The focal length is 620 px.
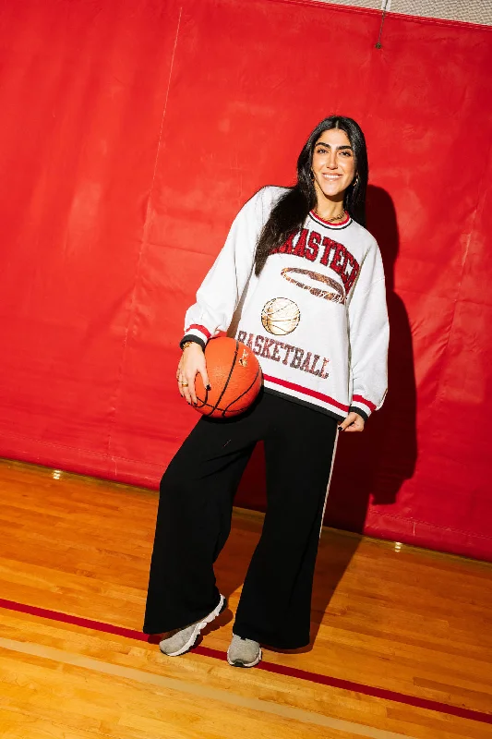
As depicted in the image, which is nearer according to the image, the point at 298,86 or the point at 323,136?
the point at 323,136

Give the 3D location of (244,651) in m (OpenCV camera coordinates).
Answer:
(-0.01, 0.87, 1.90)

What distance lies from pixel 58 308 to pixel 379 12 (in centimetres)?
215

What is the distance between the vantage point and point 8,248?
3219 millimetres

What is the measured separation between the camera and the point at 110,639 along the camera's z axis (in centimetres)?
193

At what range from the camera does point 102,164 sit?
3.13m

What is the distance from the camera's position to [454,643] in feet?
7.61

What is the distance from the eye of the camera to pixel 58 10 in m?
3.08

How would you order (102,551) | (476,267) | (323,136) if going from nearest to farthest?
(323,136)
(102,551)
(476,267)

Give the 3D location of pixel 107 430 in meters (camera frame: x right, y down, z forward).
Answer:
(-0.73, 0.32, 3.26)

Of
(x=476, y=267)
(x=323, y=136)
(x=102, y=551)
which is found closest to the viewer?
(x=323, y=136)

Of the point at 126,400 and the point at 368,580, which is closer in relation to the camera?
the point at 368,580

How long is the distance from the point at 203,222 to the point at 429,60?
1.32 m

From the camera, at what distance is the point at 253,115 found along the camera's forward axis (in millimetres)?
3043

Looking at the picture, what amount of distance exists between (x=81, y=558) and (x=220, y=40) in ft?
8.14

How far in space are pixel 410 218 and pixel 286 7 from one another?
3.88 ft

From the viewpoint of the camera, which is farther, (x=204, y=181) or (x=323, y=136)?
(x=204, y=181)

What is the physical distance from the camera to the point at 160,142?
10.1 ft

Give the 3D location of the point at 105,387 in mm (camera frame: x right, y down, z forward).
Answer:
(-734, 94, 3240)

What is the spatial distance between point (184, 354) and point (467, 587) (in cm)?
192

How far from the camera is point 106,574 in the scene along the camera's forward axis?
7.68 ft

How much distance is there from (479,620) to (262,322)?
1636mm

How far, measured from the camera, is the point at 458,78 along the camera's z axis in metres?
2.94
